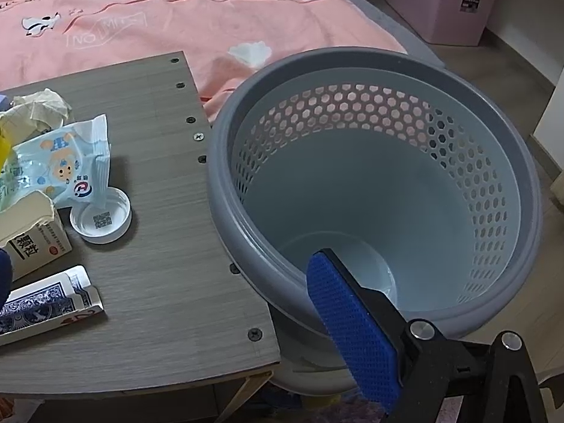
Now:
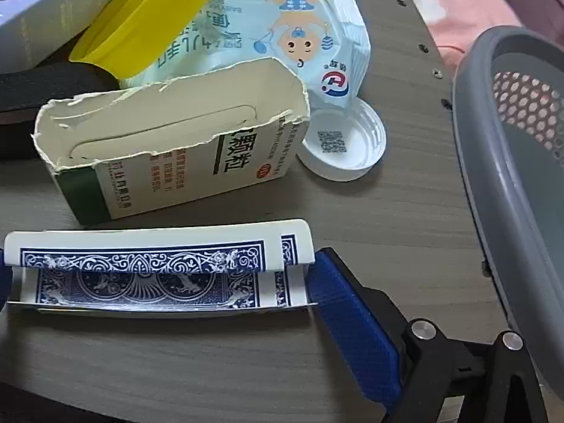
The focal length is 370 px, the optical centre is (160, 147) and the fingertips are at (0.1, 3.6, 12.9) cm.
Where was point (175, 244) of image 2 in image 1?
[19, 296]
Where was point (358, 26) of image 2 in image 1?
[104, 141]
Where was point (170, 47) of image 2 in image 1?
out of view
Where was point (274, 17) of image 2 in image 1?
[48, 158]
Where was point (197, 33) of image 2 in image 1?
[7, 184]
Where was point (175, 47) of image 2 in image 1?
out of view
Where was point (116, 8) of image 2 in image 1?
out of view
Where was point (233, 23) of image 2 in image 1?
[25, 171]
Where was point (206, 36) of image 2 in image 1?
[11, 184]
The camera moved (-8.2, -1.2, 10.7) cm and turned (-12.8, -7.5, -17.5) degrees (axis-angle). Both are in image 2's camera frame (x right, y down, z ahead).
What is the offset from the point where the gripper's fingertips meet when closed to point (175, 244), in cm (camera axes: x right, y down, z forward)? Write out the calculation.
Match in image 1: (19, 296)
Lens distortion: too large to triangulate
Depth ≈ 10.3 cm
Right of the camera = (x − centre x) × depth / focal length = (175 − 160) × 10.3 / 370 = 0.4 cm
Down from the camera = (y − centre y) × depth / focal length = (244 − 147) × 10.3 / 370 = 2.7 cm
Offset = (right, down, depth) − fingertips = (0.4, 2.7, 10.3) − (0.1, 3.6, 12.9) = (0.3, -0.9, -2.6) cm
Between the fingers? maybe
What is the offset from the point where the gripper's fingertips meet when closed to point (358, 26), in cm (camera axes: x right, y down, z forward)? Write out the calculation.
Match in image 1: (104, 141)
Lens distortion: too large to triangulate
Depth ≈ 13.9 cm
Right of the camera ≈ 8.7 cm
Down from the camera ≈ -5.3 cm
Offset = (right, down, depth) − fingertips = (8.7, -5.3, 13.9) − (0.1, 3.6, 12.9) = (8.6, -8.9, 1.0) cm
Between the fingers? no
